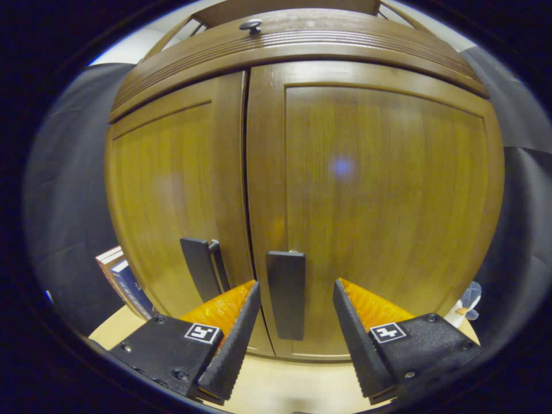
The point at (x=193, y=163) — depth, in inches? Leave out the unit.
6.7
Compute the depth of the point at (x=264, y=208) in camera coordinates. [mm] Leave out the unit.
161
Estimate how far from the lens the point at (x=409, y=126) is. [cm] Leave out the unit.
10.9
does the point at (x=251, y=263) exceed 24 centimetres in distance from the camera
No
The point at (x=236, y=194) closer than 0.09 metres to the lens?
No
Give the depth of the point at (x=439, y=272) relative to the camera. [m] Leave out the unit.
0.134
